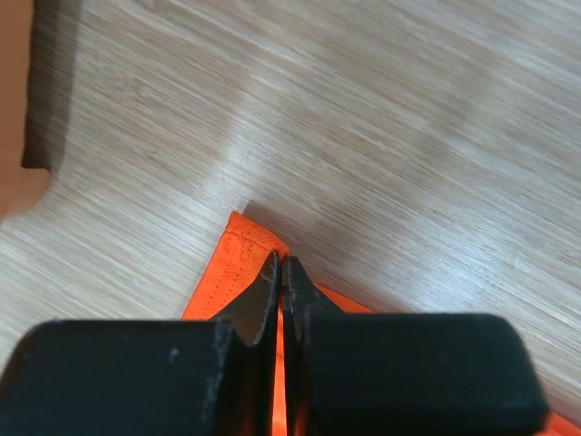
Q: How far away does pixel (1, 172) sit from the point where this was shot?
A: 13.9 centimetres
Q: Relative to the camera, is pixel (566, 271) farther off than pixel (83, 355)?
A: Yes
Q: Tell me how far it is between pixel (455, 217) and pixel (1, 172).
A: 18.0 centimetres
